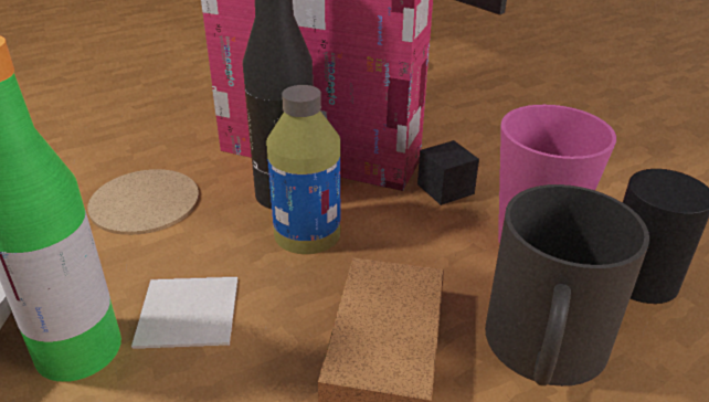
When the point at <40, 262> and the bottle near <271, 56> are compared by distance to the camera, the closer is the point at <40, 262>.
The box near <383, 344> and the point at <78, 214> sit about 21 cm from each other.
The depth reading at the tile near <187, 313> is 48 cm.
